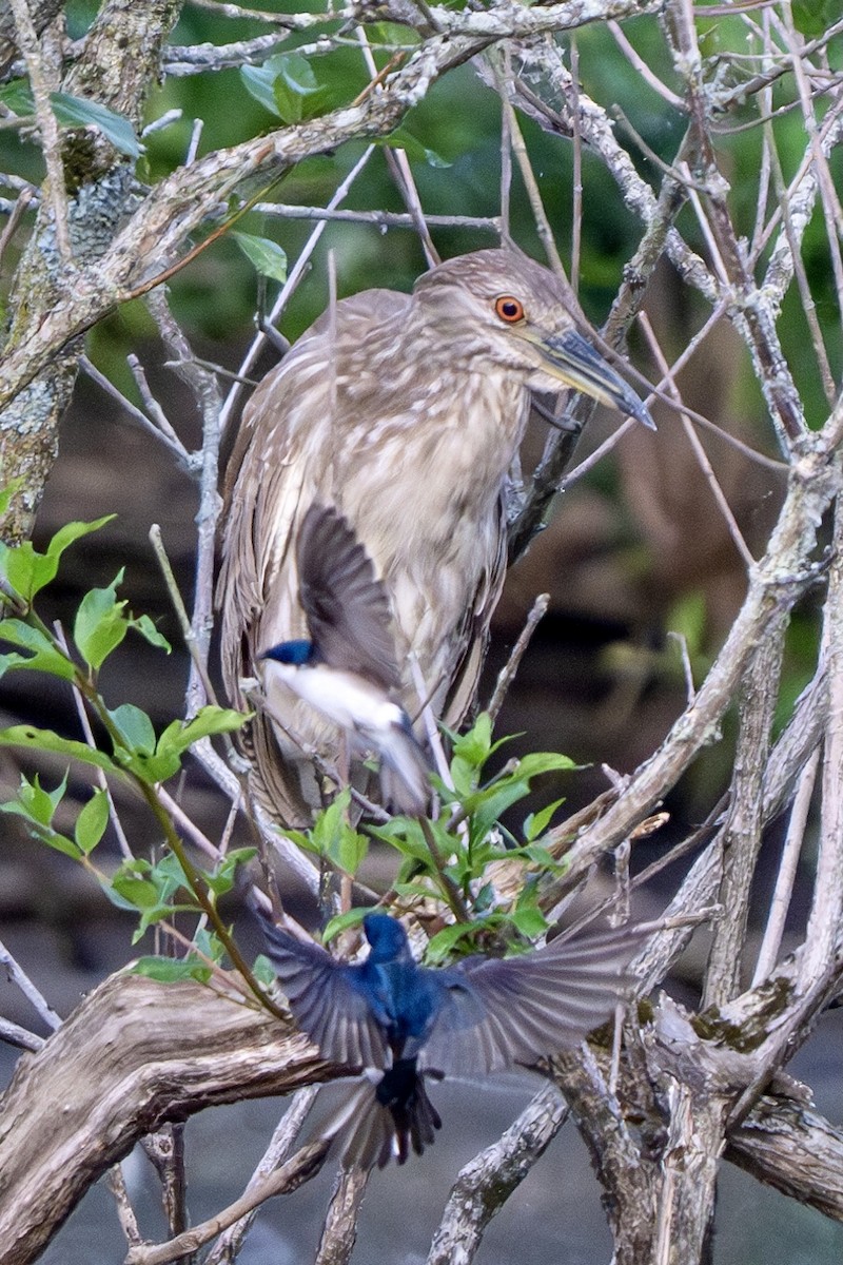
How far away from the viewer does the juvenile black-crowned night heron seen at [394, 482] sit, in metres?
Close to 1.683 m.

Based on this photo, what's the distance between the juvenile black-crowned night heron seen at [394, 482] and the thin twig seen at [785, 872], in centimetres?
53.1 cm

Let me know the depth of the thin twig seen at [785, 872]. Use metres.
1.295 m from the camera.

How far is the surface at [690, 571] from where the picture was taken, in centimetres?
It's roughly 229.0 cm from the lens.

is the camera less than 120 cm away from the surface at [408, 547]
no

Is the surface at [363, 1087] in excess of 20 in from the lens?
yes

